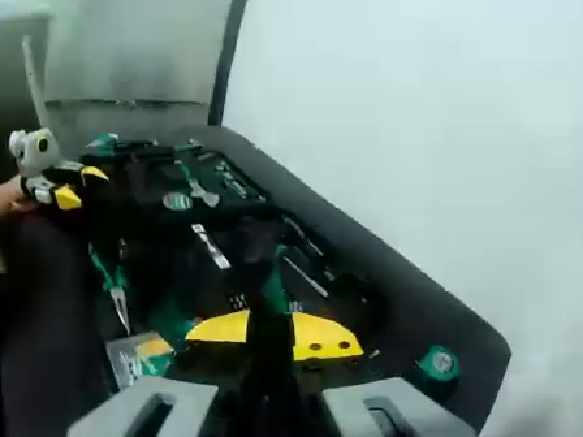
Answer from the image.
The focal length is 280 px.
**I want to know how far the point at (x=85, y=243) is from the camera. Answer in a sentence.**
The point at (x=85, y=243) sits about 302 mm away.

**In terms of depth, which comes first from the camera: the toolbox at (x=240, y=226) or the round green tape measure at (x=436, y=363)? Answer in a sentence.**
The round green tape measure is the nearer one.

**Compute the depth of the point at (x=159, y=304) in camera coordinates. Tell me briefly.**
Approximately 275 mm.

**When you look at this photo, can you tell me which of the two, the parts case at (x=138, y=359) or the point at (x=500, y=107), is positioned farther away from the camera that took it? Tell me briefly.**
Farther: the point at (x=500, y=107)

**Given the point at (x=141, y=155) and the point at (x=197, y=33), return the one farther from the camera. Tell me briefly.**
The point at (x=197, y=33), I'd say.

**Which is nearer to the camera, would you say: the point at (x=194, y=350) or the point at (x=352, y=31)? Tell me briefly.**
The point at (x=194, y=350), I think.

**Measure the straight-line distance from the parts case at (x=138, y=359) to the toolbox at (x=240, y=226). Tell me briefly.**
~283 mm

